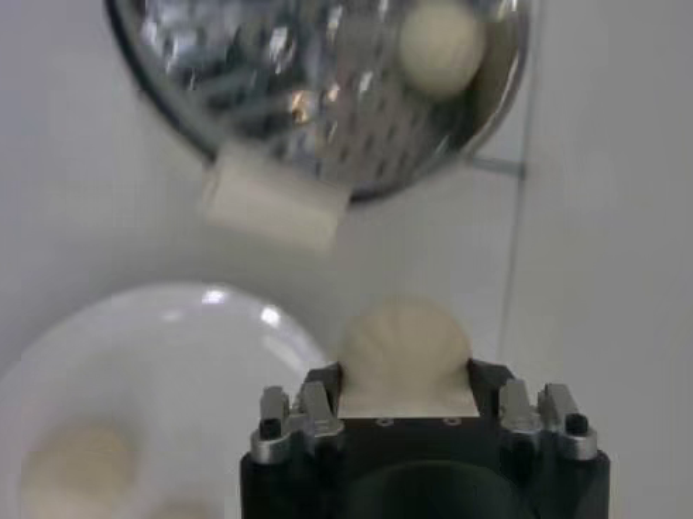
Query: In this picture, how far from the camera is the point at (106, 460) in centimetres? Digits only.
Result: 42
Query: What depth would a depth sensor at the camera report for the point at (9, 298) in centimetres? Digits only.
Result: 41
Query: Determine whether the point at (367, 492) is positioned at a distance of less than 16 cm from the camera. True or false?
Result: true
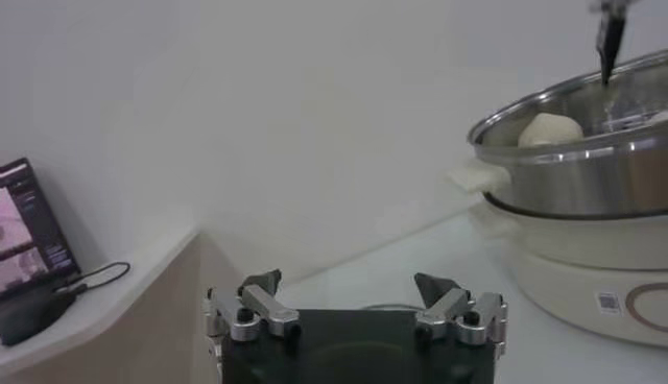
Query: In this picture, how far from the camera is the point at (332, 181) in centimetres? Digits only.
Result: 71
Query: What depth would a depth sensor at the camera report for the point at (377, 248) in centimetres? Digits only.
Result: 74
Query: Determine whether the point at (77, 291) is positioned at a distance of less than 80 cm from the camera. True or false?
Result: true
